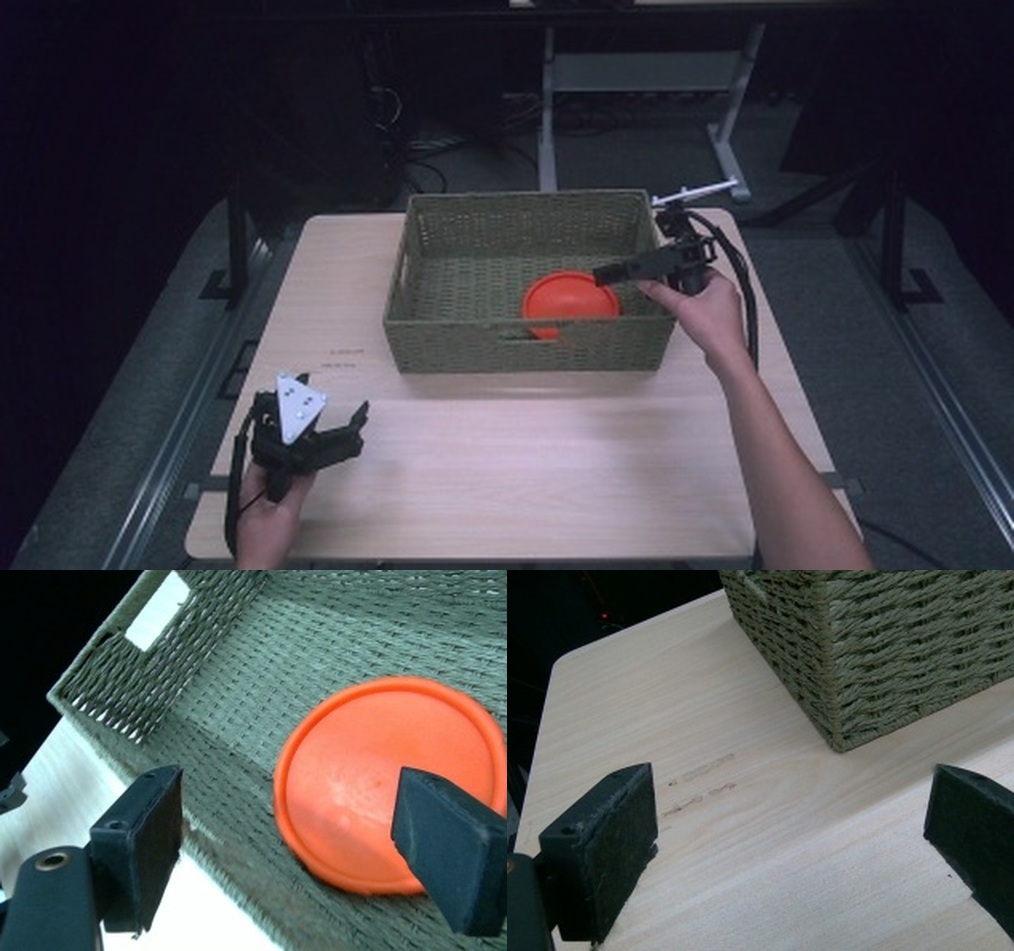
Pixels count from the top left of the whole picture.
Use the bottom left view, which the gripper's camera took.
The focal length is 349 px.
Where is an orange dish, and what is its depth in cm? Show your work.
Pixel: (386, 779)
Endpoints: (300, 858), (478, 703)
Size in pixels = √((478 − 300)² + (858 − 703)²) = 236 px
Physical size ≈ 14.5 cm
Depth = focal length × physical size ÷ size in pixels = 349 × 14.5 ÷ 236 = 21.4 cm
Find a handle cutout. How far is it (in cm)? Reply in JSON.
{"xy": [155, 610], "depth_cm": 52.8}
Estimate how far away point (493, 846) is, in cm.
6.6
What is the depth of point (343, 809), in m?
0.23
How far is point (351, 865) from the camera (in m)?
0.22
